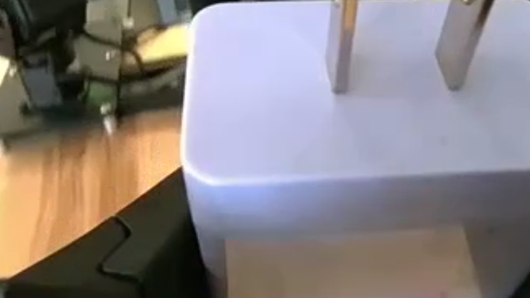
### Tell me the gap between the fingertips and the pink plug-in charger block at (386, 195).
0.056 m

